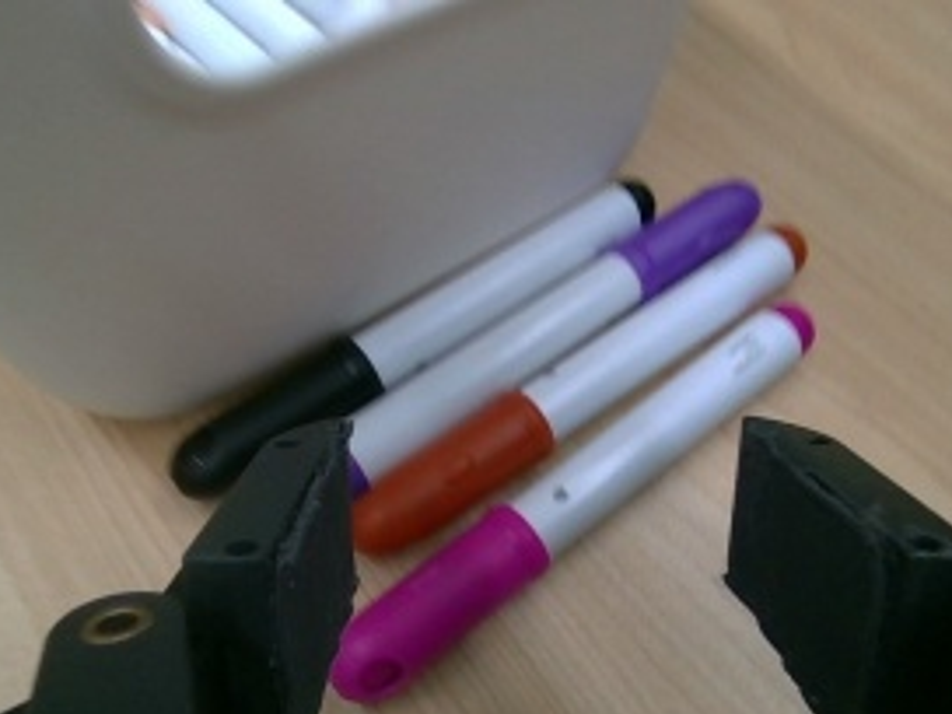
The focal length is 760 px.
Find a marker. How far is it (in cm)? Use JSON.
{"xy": [414, 621], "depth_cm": 14.2}
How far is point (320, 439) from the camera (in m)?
0.093
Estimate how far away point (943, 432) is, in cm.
18.4
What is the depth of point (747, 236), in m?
0.205
